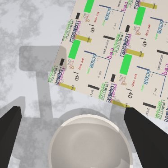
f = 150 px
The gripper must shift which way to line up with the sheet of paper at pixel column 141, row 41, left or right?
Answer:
right
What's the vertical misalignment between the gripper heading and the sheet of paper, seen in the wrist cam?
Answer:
up by 57 millimeters
